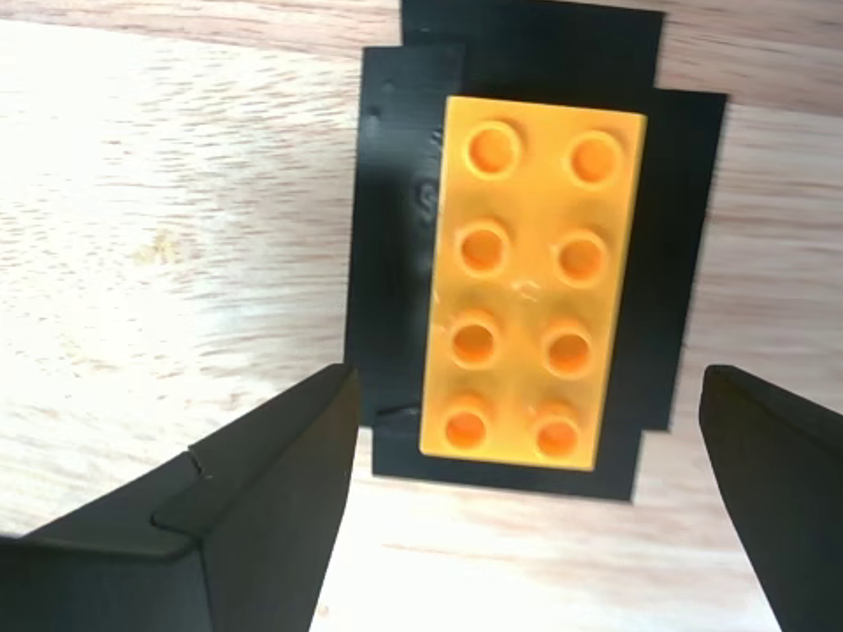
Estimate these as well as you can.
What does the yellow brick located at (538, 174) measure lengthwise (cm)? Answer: 6.5 centimeters.
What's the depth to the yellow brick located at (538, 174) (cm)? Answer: 11.9 centimeters.
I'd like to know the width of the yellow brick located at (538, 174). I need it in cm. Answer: 3.3 centimeters.
